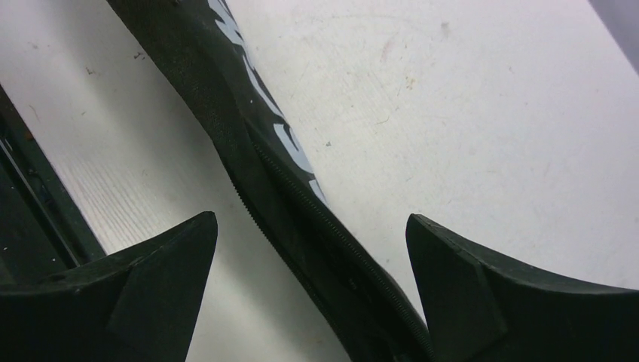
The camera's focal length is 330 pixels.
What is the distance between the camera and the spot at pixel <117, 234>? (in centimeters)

The camera is 27.5 cm from the spot at pixel <117, 234>.

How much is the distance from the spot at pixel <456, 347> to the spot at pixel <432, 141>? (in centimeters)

~29.9 cm

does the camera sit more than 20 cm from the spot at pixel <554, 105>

yes

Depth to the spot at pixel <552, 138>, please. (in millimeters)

Estimated at 414 mm.

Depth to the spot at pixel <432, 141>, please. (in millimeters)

Roughly 368 mm.

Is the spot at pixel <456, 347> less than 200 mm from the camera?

yes

